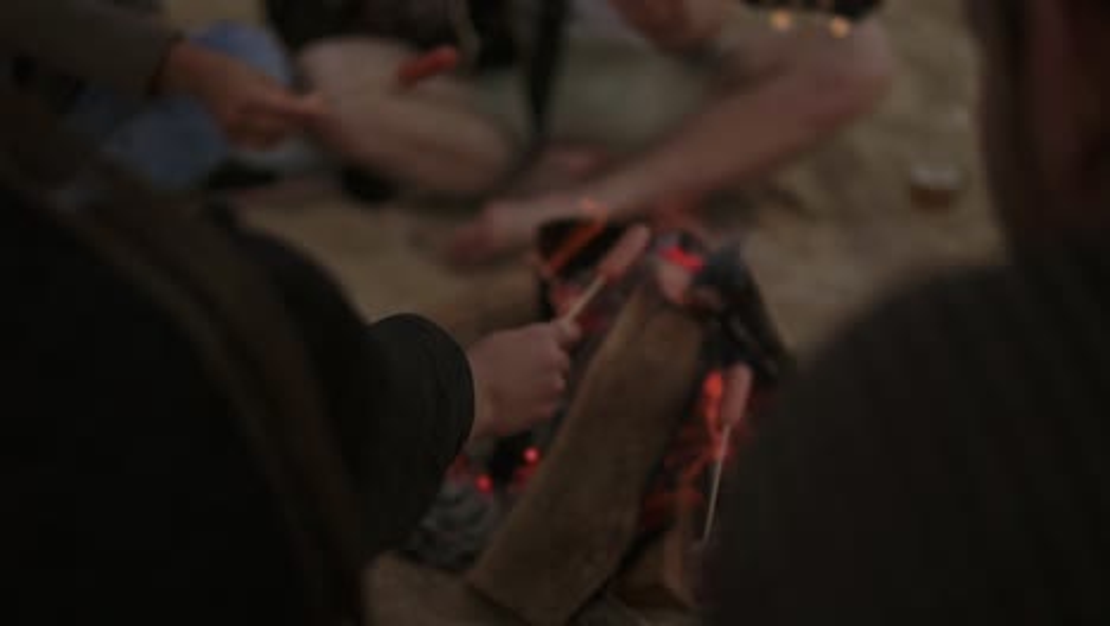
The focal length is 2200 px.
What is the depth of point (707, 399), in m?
2.799
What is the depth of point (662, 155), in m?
3.542
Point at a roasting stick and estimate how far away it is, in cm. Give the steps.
Position in the image: (729, 423)
Edges: (703, 541), (743, 363)
Size in the image = √((743 − 703)² + (541 − 363)²) = 182 px
Actual size ≈ 23.0 cm
Distance = focal length × actual size / size in the image = 2200 × 23.0 / 182 = 278.0 cm
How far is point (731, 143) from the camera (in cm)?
356.0
